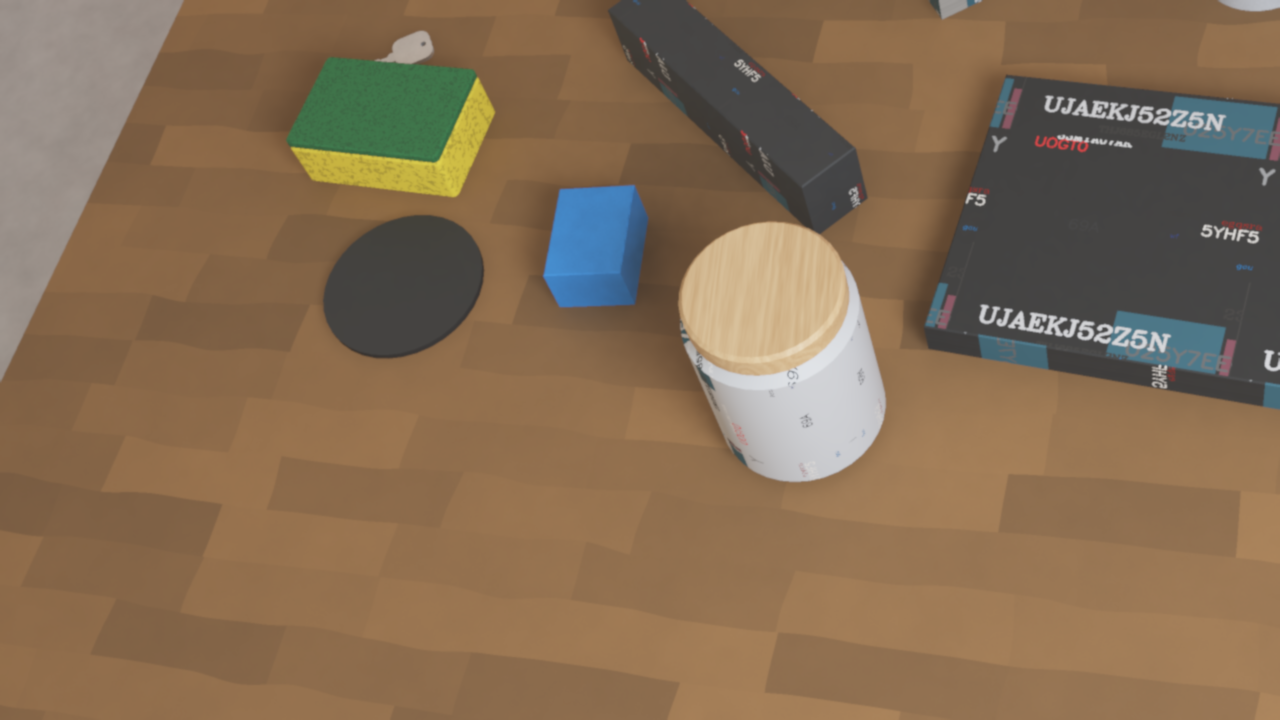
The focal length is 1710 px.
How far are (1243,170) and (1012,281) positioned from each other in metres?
0.130

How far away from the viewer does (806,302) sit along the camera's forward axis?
781 mm

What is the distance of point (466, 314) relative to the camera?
97.6 centimetres

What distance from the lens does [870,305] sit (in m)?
0.912

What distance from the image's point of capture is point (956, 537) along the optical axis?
82.9cm

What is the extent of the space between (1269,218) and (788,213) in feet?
0.831

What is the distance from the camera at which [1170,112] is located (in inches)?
35.46

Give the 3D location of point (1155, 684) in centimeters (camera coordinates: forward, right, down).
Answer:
(76.7, 23.1, 14.5)

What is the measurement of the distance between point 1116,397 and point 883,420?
115mm

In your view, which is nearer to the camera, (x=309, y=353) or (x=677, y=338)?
(x=677, y=338)

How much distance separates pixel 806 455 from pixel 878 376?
0.180ft

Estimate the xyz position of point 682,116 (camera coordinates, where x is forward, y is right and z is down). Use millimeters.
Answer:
(1016, 25, -144)

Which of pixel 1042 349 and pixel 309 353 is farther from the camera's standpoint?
pixel 309 353

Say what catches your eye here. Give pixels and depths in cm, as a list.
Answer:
- coaster [403,286]: 99.6 cm
- block [596,246]: 93.9 cm

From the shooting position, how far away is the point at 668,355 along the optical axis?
92.8cm

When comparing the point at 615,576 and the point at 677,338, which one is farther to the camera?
the point at 677,338

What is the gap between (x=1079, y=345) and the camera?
0.842 metres

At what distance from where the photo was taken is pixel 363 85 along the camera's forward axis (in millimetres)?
1041
